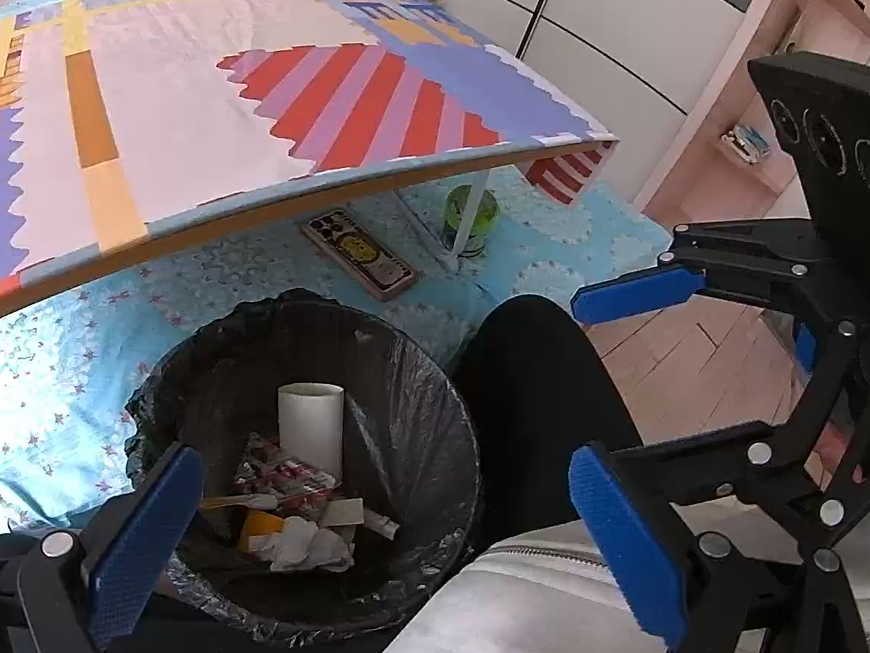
**Question:** Which side of the image would the white cardboard tube seen at (310, 408) move toward on its way to the green can seen at (448, 225), the left or the right?
**Answer:** right

**Question:** Is the white cardboard tube seen at (310, 408) too broad to fit between fingers with a 30 millimetres opening? Answer yes or no.
**Answer:** yes

**Question:** Tell me: is the green can seen at (448, 225) closer to or farther from the camera than the white cardboard tube seen at (310, 408)?
**Answer:** farther

**Question:** Hey, in this wrist-cam shot, is the green can seen at (448, 225) down or up from the white cardboard tube seen at (310, 408)?
**Answer:** up

